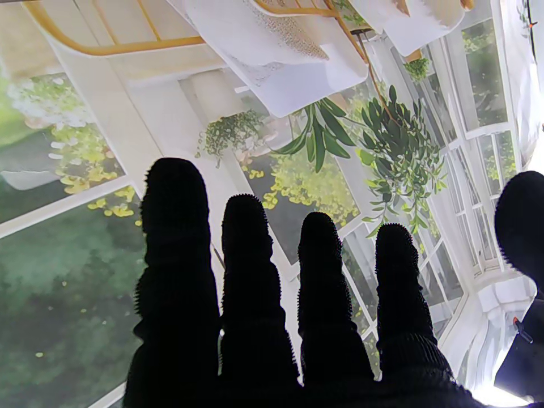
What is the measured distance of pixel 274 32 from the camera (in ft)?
1.76

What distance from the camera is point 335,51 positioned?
61.1cm

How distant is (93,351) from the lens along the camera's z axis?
367 mm

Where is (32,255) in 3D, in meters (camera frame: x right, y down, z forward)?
(-0.242, 0.052, 0.349)

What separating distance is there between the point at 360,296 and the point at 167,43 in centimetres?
50.3

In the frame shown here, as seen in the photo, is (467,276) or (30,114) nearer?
(30,114)

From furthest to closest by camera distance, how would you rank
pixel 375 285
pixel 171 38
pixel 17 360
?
1. pixel 375 285
2. pixel 171 38
3. pixel 17 360

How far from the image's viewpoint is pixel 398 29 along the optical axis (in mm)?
772

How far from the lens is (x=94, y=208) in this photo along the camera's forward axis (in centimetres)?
37.5

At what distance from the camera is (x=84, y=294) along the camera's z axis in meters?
0.37

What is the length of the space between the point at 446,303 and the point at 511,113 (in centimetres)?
63.1

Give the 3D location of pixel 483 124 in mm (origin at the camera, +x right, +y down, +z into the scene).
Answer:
(665, -250, 895)

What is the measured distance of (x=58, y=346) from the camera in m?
0.35

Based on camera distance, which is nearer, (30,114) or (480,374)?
(30,114)

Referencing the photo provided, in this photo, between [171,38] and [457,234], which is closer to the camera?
[171,38]

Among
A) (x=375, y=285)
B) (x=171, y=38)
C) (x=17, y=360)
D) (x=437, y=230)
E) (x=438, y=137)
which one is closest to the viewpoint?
(x=17, y=360)

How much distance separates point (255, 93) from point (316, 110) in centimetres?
12.1

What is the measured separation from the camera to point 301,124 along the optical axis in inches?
20.91

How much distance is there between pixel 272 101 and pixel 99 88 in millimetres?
236

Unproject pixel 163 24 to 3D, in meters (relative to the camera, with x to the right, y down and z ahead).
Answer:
(-0.146, -0.245, 0.442)

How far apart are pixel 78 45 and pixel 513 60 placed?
3.645ft

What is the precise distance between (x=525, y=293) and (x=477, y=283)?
334mm

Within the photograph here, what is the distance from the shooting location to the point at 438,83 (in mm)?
866
